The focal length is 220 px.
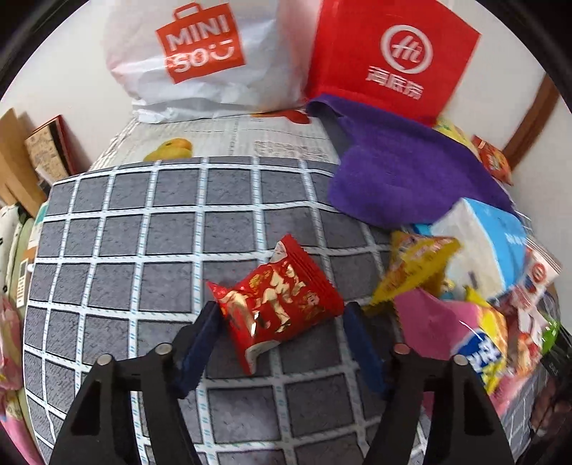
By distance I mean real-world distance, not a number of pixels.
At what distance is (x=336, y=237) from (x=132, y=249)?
14.7 centimetres

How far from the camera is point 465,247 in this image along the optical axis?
0.137 metres

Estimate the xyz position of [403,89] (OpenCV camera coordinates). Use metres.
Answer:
(0.189, -0.244, 0.234)

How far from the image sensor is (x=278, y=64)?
0.198 meters

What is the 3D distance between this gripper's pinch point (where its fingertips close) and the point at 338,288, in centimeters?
3.9

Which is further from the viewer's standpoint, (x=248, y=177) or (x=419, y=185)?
(x=419, y=185)

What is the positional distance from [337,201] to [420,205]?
0.231ft

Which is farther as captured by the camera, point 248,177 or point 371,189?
point 248,177

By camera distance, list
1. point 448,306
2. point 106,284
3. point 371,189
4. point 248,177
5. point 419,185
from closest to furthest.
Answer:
point 448,306 < point 106,284 < point 371,189 < point 248,177 < point 419,185

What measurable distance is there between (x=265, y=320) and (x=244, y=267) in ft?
0.152

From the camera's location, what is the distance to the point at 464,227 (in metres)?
0.138

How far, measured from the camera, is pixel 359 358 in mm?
82

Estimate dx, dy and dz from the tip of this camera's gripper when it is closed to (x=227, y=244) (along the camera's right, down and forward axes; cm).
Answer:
(-3.6, -3.7, 1.2)

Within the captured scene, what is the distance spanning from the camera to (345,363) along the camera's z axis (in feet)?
0.371

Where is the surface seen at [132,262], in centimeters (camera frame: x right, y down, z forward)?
(-10.1, 0.9, 12.5)

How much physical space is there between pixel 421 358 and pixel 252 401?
0.085 m

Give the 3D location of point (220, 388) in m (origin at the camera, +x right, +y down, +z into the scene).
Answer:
(-0.033, 0.075, 0.097)

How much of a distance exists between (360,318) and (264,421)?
0.075m

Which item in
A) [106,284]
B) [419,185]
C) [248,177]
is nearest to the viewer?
[106,284]

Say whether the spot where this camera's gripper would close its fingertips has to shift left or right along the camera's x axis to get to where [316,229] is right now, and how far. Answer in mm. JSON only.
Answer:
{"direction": "right", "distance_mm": 26}

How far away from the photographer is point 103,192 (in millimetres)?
137

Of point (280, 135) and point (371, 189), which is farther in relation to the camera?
point (280, 135)

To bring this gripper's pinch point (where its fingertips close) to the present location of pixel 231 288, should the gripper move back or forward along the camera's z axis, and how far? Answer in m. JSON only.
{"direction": "back", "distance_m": 0.022}

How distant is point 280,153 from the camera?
21.2 centimetres

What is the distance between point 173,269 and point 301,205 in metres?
0.103

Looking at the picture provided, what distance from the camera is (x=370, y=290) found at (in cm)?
14.1

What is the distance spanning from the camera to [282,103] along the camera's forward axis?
26.1 cm
